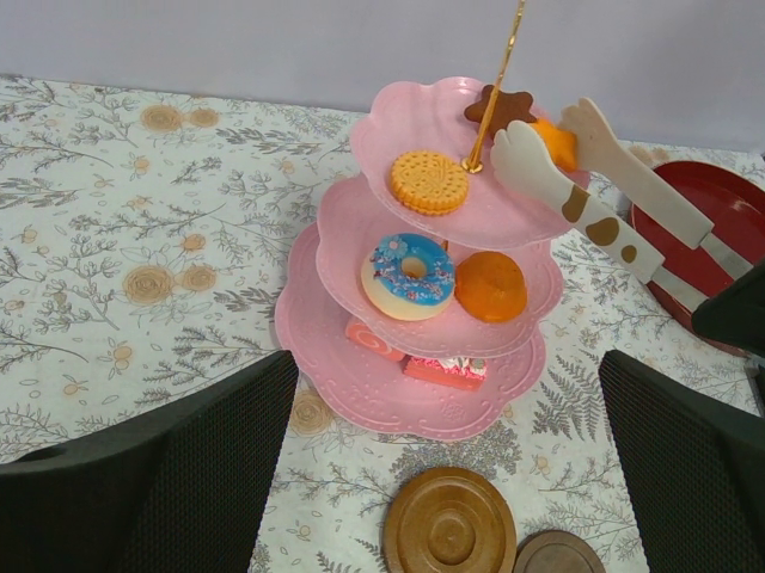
Which direction and how far sideways to align the fingertips with the brown star, in cm? Positive means right.
Answer: 4.0
Which direction and how far sideways to align the fingertips with the orange pastry located at <488, 273>, in cm? Use signs: + is right.
Answer: 2.5
Is the brown star beyond where the jaws end up after a 33cm advance along their pointing direction? Write 1 for yes and 0 for no.
Answer: 0
Teleop check — nudging the hand 30cm forward, would it still be short of the orange pastry located at <488, 273>? Write 1 for yes and 0 for no.
Answer: 0
